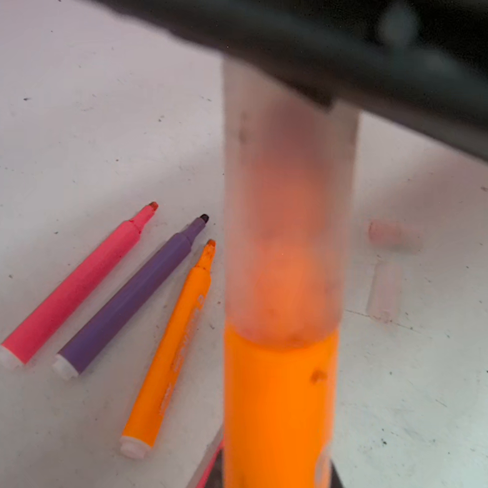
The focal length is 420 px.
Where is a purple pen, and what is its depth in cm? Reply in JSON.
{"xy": [95, 335], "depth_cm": 22.0}
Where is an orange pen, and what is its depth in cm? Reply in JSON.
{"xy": [140, 432], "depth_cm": 19.5}
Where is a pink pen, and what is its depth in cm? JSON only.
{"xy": [57, 307], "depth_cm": 22.8}
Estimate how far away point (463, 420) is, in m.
0.232
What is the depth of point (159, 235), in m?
0.277
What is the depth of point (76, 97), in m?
0.347
